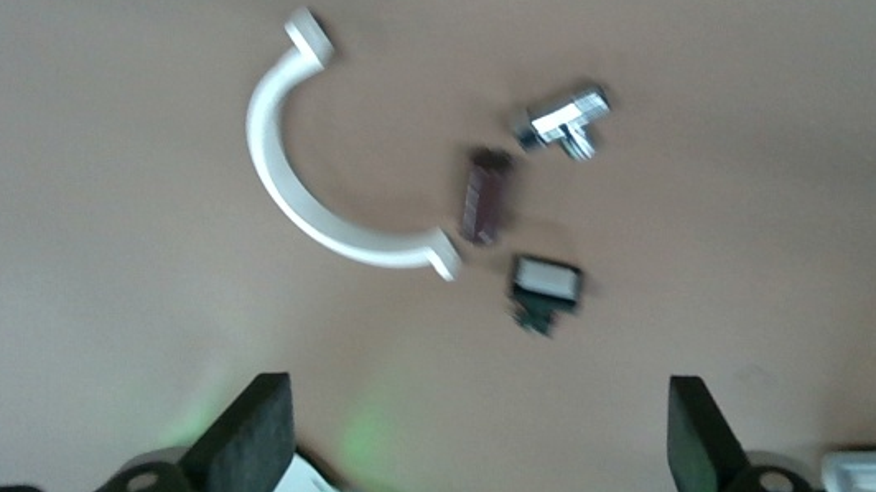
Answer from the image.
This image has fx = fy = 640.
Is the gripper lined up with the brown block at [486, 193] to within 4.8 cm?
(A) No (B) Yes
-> B
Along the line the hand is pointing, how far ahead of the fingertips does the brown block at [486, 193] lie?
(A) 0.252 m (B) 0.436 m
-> A
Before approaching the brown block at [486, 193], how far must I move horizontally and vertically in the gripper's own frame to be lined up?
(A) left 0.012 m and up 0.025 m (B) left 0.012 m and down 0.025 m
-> A
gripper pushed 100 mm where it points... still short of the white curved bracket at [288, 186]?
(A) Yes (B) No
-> A
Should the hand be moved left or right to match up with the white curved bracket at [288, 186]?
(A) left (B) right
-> A
